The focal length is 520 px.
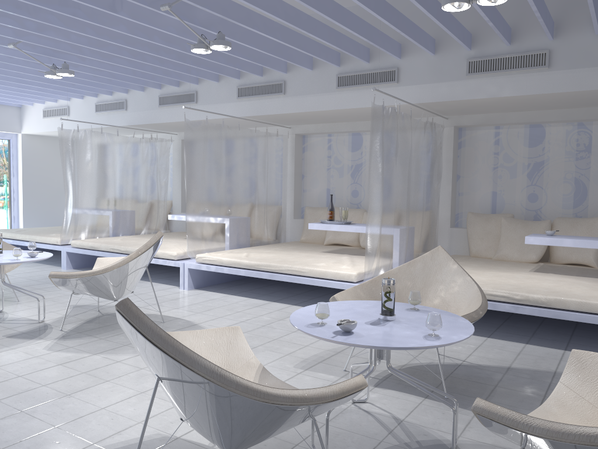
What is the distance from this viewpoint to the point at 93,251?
649 centimetres

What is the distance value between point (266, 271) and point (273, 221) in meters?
1.93

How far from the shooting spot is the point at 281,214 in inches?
282

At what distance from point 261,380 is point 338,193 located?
16.5 feet

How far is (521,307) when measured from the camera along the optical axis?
3.78m

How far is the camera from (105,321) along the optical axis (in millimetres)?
4274

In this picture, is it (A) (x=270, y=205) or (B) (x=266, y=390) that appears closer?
(B) (x=266, y=390)

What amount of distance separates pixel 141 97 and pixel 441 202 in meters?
4.41

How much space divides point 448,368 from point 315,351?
0.89 meters

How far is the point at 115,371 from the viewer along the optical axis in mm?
3139

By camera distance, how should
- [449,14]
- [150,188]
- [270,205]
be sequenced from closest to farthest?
1. [449,14]
2. [270,205]
3. [150,188]

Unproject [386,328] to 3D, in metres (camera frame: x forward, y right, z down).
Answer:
(2.22, 0.38, 0.45)

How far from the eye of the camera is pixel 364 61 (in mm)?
5384

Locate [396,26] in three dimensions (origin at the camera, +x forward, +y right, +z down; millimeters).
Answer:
(4257, 804, -1630)

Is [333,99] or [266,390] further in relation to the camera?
[333,99]

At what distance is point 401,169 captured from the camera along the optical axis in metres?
4.92

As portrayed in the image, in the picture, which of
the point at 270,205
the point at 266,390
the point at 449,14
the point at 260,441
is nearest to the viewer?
the point at 266,390

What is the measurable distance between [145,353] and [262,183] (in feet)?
16.9

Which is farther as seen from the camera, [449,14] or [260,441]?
[449,14]

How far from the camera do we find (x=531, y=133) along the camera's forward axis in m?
5.73

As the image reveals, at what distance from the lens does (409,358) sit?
11.4 ft

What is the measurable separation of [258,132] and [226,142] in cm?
64

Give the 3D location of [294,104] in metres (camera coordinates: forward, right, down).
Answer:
(5.98, -0.06, -1.39)
